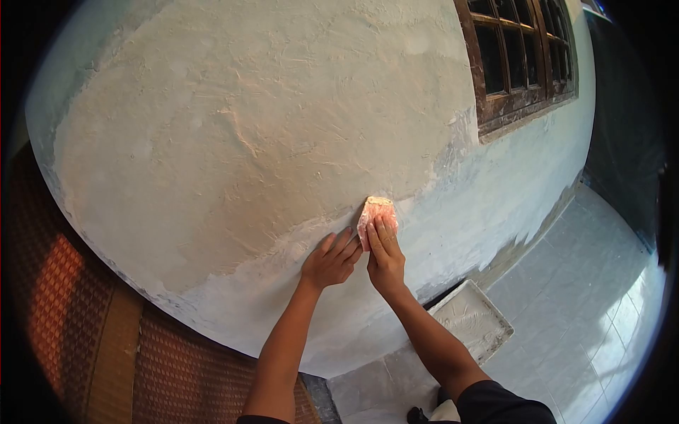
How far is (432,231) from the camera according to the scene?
537 mm

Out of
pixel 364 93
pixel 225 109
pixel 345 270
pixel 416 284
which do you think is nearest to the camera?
pixel 225 109

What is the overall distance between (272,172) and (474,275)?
40.11 inches

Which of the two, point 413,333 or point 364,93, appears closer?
point 364,93

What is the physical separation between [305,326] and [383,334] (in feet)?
2.247

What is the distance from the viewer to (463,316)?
2.511 ft

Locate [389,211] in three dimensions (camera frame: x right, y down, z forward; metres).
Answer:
(0.100, -0.011, 0.427)

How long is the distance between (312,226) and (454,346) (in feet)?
1.140

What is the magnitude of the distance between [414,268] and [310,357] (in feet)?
2.040

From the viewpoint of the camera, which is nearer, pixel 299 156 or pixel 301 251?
pixel 299 156

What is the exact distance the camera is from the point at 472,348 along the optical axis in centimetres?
64.3

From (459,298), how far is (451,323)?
4.94 inches

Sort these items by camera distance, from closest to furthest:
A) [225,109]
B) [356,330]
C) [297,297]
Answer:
[225,109]
[297,297]
[356,330]

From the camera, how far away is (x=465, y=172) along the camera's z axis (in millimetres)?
450

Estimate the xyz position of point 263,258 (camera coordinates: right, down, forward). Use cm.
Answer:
(-15.3, 8.3, 41.4)

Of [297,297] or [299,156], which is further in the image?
[297,297]

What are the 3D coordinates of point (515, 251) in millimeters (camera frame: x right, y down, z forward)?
(1087, 210, 1001)

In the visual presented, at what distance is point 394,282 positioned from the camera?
0.373 metres

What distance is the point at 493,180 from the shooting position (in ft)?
1.669

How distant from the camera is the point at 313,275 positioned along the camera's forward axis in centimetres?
43.1

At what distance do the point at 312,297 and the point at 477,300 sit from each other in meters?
0.807

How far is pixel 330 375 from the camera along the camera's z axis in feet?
3.660

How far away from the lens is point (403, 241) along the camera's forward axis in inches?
20.56
